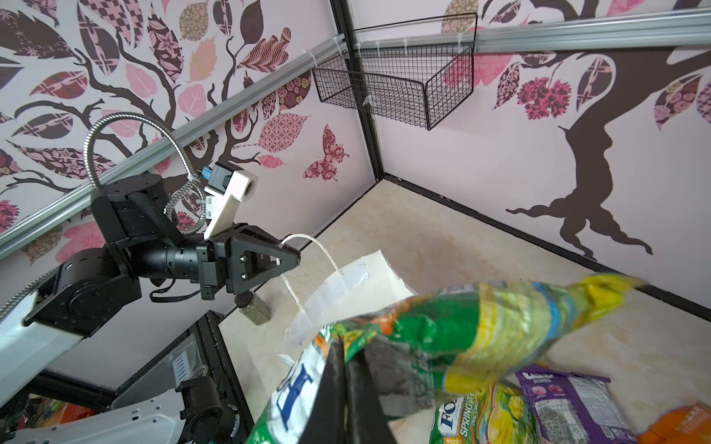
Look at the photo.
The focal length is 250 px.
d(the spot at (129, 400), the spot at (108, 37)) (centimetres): 78.2
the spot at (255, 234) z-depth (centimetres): 32.9
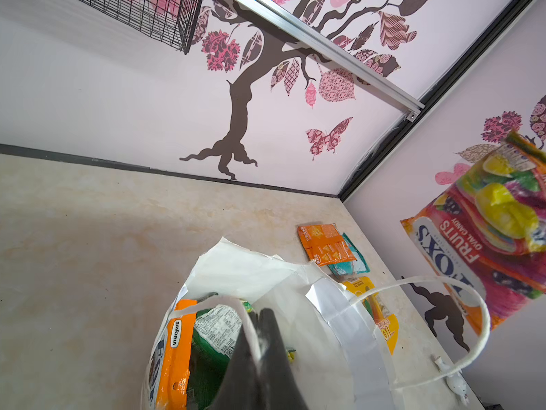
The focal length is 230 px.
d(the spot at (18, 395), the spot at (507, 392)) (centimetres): 104.7
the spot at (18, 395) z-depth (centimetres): 25.3
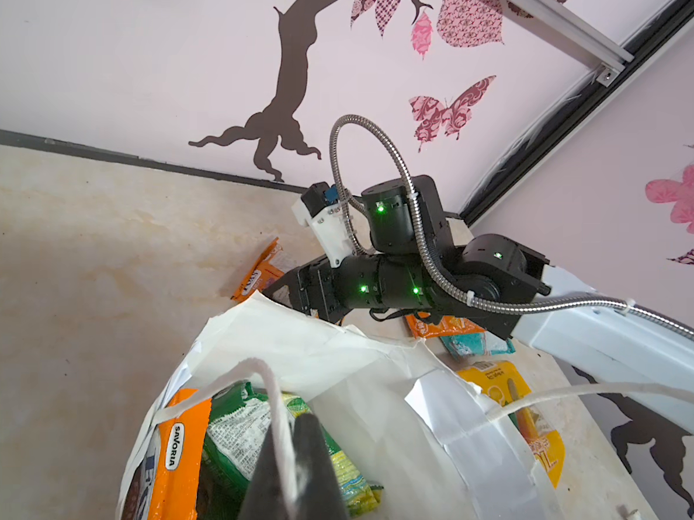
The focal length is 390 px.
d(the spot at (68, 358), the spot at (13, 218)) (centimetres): 17.5
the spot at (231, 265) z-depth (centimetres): 53.6
